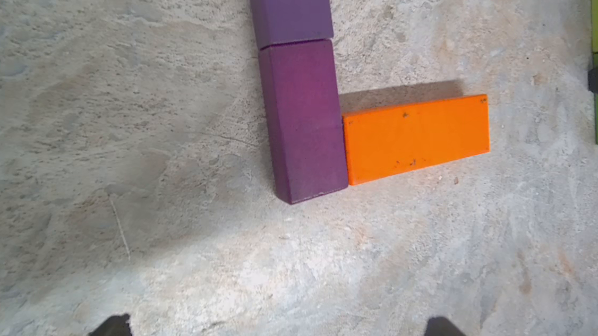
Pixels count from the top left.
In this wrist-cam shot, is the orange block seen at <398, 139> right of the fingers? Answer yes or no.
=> yes
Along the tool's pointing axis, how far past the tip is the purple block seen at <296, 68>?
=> approximately 7.0 centimetres
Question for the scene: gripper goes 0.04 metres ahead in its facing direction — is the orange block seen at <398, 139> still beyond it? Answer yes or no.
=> yes
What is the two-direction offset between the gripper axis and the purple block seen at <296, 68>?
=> right 0.6 centimetres; up 4.5 centimetres
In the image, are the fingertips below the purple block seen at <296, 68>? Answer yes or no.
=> yes
